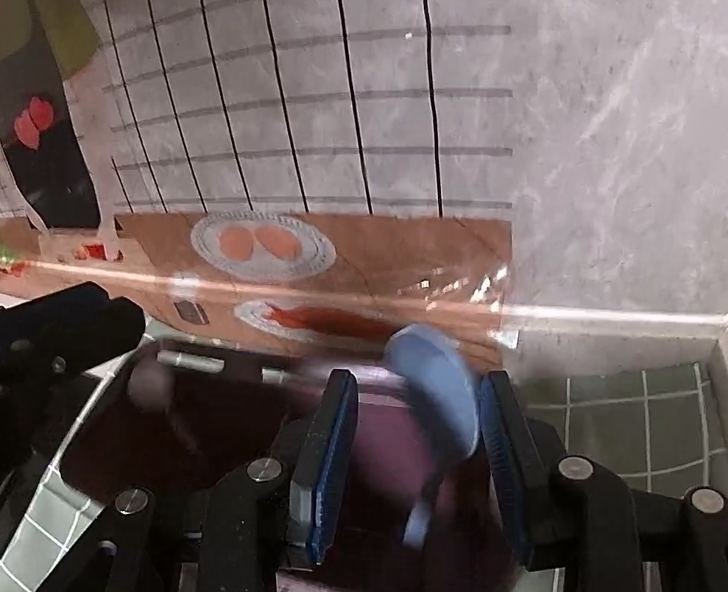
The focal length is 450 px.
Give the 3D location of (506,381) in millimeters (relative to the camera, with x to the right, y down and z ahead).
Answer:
(36, 22, 112)

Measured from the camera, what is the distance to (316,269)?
0.295m

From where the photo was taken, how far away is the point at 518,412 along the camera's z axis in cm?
9.7

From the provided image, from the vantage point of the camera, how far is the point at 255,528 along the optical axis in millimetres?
67

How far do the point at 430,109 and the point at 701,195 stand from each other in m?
0.147

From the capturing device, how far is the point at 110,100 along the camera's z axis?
26.0 centimetres

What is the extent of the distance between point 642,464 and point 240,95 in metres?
0.307

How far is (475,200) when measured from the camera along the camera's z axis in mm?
227

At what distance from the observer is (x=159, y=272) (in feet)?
1.173

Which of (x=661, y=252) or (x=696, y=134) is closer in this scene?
(x=696, y=134)

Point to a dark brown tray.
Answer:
(140,443)

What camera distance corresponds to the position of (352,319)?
0.298m

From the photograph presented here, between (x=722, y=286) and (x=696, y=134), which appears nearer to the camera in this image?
(x=696, y=134)

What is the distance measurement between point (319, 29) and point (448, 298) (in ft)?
0.560

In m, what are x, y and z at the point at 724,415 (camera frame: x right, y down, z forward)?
(0.198, 0.072, 0.188)

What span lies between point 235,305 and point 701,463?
12.70 inches

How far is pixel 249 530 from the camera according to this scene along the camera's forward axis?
0.218ft
